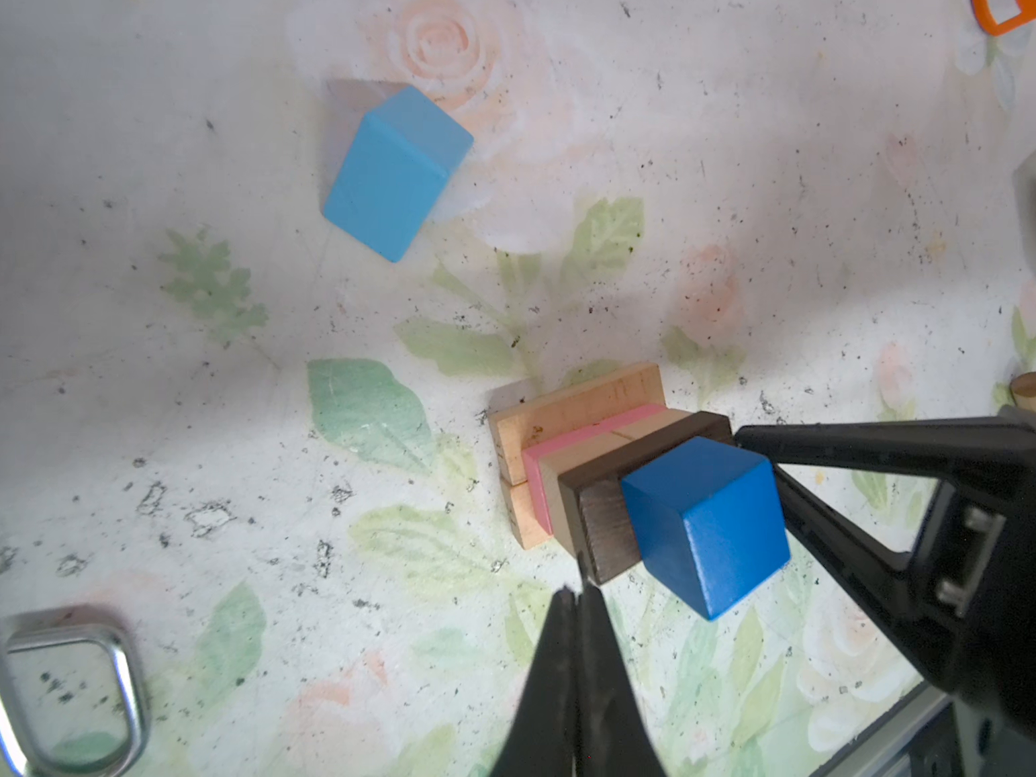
The longest side of the light blue block at <409, 148> is approximately 2.1 inches.
